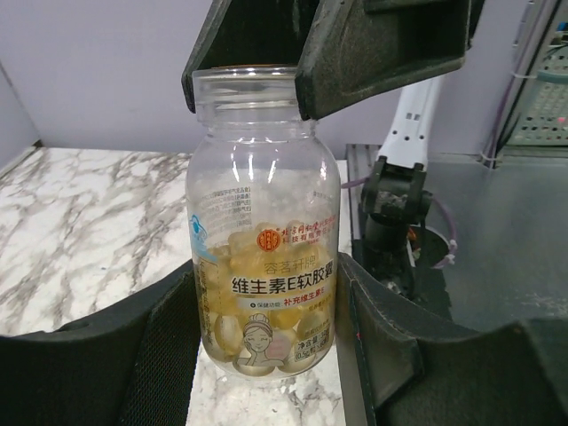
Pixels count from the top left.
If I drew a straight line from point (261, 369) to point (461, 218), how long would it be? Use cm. 57.1 cm
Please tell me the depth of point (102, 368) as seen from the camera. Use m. 0.061 m
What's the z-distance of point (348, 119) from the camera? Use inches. 29.4 in
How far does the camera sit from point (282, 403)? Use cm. 37.2 cm
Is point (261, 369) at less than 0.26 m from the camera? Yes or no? yes
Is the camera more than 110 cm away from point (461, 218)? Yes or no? no
